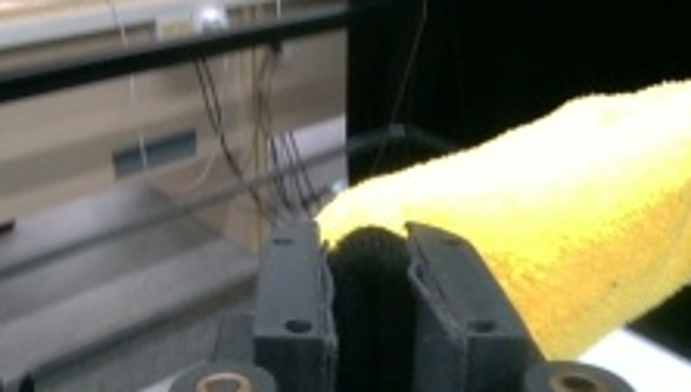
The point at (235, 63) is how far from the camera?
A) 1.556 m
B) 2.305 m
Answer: A
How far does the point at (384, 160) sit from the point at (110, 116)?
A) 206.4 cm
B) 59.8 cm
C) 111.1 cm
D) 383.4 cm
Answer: B
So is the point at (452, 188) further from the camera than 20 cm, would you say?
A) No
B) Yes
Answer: A
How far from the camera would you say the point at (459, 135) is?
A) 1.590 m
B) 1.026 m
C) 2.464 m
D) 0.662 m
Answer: A
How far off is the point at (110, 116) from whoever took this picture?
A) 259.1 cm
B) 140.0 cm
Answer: B
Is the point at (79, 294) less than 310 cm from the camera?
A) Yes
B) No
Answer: A
